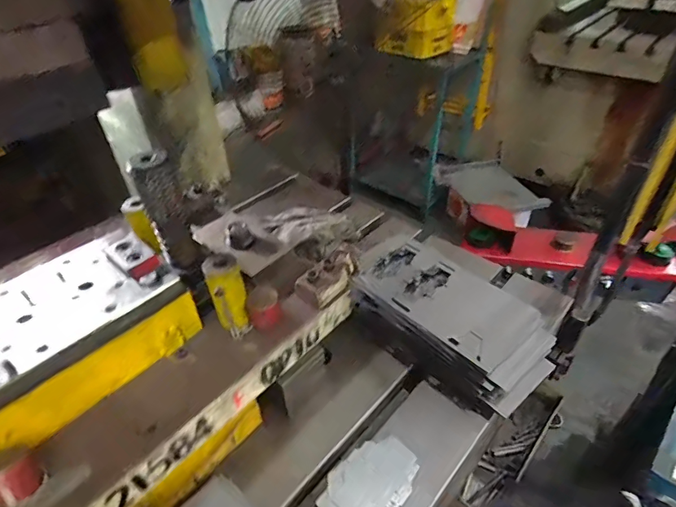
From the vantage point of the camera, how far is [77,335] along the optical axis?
43.2 cm

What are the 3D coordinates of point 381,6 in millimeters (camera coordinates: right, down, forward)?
(237, -1356, 2314)

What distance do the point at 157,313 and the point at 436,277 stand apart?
16.63 inches

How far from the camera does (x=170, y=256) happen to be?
559mm

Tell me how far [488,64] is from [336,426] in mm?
2551

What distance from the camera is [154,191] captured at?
48.2 centimetres

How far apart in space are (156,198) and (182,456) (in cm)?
28.5

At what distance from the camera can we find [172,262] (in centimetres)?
56.0

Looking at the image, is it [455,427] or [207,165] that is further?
[207,165]

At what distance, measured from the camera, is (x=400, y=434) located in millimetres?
581

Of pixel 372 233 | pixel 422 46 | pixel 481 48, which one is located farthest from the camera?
pixel 481 48

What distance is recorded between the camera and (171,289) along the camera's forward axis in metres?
0.484

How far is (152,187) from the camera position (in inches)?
18.87

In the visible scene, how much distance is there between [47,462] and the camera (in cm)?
41.4

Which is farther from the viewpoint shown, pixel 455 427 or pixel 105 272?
pixel 455 427

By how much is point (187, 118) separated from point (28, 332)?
641 mm

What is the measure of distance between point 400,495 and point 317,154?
6.170 feet

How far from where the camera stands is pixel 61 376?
1.417 ft

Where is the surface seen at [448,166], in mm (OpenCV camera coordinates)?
(743, -580, 2822)

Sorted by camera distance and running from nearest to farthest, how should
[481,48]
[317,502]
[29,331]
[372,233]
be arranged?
[29,331] < [317,502] < [372,233] < [481,48]

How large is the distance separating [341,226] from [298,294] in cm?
30.0

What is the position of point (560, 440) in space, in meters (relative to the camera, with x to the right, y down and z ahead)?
(0.831, 0.696, 1.573)
